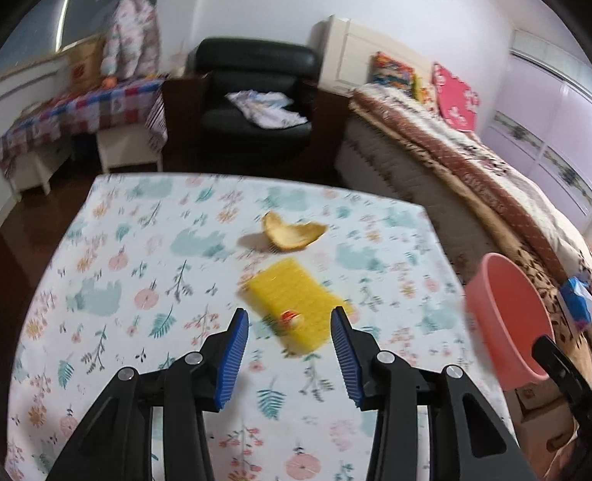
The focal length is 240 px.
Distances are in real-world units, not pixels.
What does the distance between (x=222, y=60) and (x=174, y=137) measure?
680 mm

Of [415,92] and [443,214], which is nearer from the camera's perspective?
[443,214]

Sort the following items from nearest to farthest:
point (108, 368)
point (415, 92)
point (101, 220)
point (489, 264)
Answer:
1. point (108, 368)
2. point (101, 220)
3. point (489, 264)
4. point (415, 92)

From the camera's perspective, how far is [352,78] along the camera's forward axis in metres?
1.431

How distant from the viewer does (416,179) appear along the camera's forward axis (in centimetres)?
76.0

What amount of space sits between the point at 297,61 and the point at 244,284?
1.638 metres

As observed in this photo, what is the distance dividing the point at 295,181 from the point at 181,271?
1173 millimetres

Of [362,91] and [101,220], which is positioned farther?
[362,91]

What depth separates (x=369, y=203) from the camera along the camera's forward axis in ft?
1.114

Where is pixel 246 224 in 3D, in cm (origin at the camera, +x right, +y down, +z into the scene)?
(-5.6, -1.8, 26.3)

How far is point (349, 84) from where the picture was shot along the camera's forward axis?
4.785 ft

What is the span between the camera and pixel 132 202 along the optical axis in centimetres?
24.6

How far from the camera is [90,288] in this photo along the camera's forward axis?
0.521 ft

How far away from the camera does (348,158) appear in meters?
1.185

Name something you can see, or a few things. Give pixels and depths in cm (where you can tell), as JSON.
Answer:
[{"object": "floral tablecloth", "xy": [112, 285], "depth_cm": 17.0}, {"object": "yellow bumpy packet", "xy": [292, 301], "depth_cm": 19.1}, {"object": "curled orange peel", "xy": [292, 235], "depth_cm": 25.5}, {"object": "pink bin", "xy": [512, 316]}]

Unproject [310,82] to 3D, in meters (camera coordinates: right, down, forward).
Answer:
(0.085, -0.907, 1.144)

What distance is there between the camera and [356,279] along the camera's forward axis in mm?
240

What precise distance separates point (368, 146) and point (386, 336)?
1.008 m
